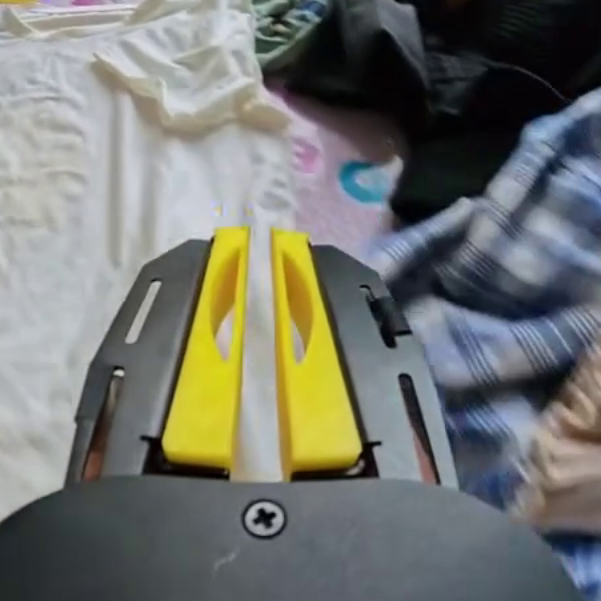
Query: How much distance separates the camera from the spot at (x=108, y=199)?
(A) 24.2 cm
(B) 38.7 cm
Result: (A) 24.2 cm
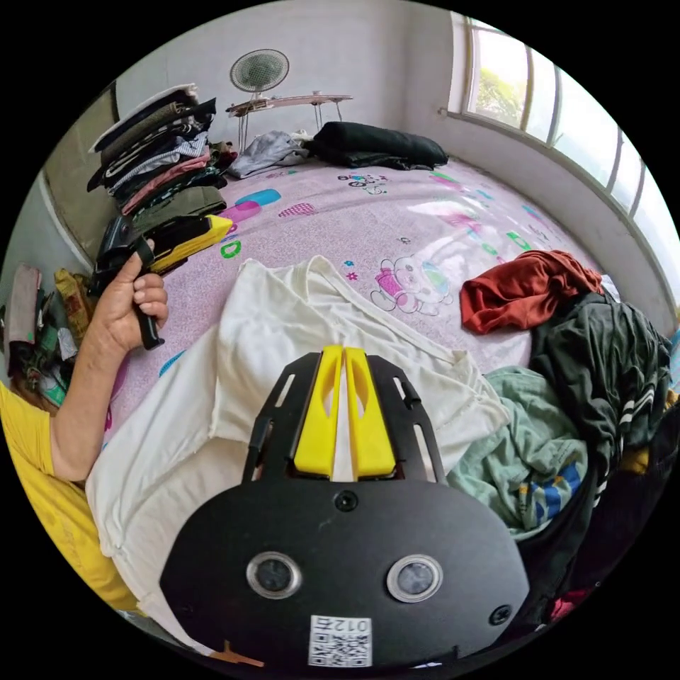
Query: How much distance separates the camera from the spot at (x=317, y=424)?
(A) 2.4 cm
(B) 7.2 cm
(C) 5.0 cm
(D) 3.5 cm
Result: (B) 7.2 cm
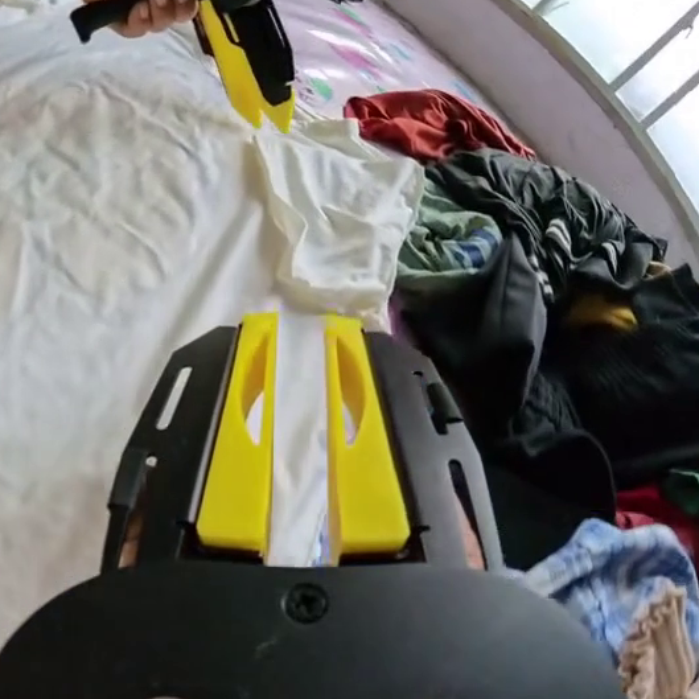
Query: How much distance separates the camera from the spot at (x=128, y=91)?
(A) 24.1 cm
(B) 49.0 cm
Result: (A) 24.1 cm
